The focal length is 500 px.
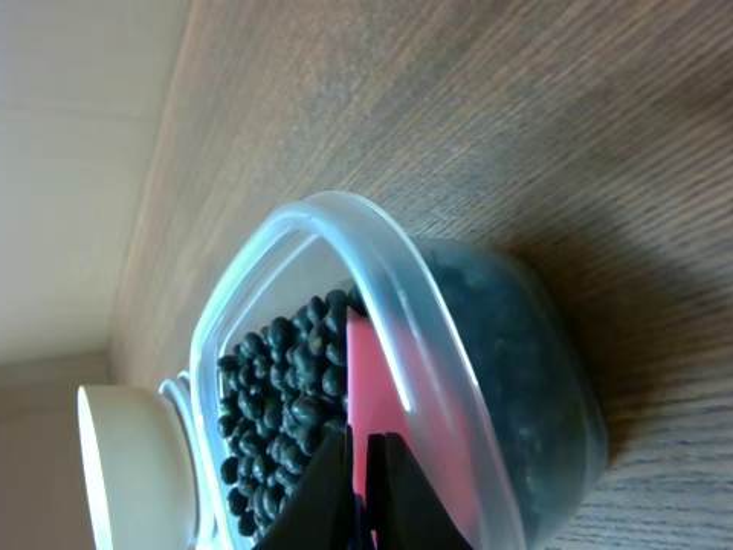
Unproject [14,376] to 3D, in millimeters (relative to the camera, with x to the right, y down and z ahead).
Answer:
(-736, 213, 1029)

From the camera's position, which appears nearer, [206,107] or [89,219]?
[206,107]

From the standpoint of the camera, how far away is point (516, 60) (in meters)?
0.15

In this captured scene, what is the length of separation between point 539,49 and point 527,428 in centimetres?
10.7

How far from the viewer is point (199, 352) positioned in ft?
0.68

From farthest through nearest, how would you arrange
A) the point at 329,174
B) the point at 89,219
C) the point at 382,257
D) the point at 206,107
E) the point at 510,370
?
the point at 89,219 > the point at 206,107 > the point at 329,174 > the point at 510,370 > the point at 382,257

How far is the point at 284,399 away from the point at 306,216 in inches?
2.90

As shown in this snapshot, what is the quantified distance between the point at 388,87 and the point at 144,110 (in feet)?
1.26

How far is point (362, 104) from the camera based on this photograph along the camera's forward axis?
0.22 m

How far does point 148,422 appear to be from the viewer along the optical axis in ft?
1.23

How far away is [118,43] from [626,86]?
424mm

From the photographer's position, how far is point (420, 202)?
0.638 feet

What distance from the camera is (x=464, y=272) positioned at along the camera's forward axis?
0.13 m

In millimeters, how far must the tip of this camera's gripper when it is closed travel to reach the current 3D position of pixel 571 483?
62

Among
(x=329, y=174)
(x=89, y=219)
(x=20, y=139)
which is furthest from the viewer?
(x=89, y=219)

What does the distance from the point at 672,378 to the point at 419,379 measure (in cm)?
7.5

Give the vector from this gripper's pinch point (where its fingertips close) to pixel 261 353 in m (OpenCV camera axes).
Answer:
(-0.038, -0.006, 0.085)

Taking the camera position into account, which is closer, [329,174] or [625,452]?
[625,452]

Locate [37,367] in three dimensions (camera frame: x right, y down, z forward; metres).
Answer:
(-0.704, 0.198, 1.053)

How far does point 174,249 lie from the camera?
510 mm

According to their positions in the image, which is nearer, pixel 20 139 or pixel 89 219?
pixel 20 139

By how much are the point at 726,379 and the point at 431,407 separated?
7.5 cm

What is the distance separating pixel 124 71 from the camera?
1.448ft

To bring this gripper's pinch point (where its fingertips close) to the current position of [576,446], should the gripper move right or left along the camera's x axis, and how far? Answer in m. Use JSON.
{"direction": "right", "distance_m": 0.054}

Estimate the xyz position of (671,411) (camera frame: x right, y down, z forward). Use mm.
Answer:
(77, 35, 124)

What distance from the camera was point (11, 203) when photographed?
1.853 ft

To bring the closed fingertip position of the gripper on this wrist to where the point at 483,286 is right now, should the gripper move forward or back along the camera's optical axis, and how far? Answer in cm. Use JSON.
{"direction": "forward", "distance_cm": 3.4}
